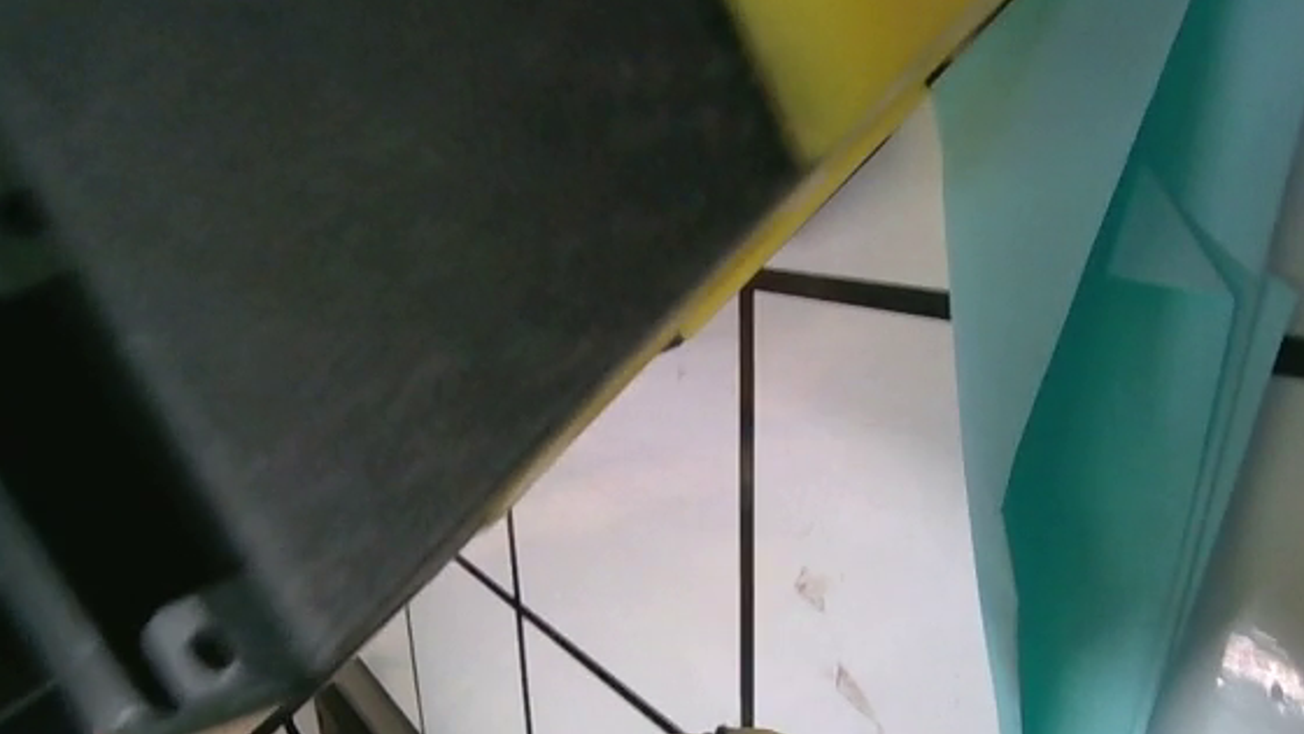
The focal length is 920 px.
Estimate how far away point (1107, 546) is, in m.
0.108
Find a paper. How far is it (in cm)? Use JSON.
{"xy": [1121, 122], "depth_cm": 9.7}
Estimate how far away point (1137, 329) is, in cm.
10.0
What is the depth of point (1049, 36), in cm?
10.1
